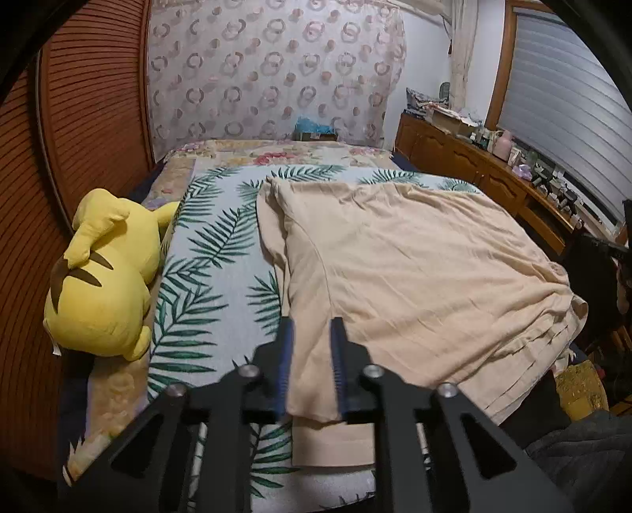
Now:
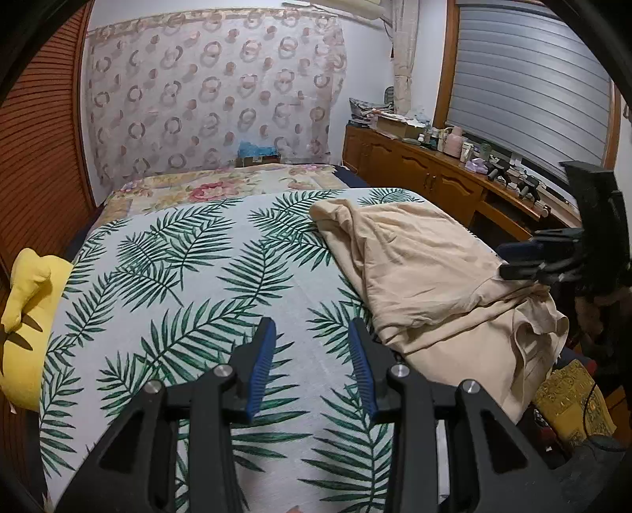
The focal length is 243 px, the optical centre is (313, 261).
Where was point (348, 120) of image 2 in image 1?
[403, 109]
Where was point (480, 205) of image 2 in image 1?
[522, 209]
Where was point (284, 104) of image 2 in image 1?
[343, 86]
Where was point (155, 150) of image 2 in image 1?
[212, 116]
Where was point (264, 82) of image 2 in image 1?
[325, 63]
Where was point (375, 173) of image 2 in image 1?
[426, 163]
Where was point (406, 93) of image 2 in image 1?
[462, 91]
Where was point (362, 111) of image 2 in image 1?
[418, 103]
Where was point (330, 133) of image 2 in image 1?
[385, 120]
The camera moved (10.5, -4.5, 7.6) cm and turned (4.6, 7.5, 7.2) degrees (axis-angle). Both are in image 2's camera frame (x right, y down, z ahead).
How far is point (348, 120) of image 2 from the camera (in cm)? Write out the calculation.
Same point in image 1: (403, 109)
Lens distortion: too large to triangulate
Depth ≈ 213.5 cm
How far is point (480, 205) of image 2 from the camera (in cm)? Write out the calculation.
Same point in image 1: (522, 209)
Lens distortion: too large to triangulate
Depth ≈ 113.0 cm
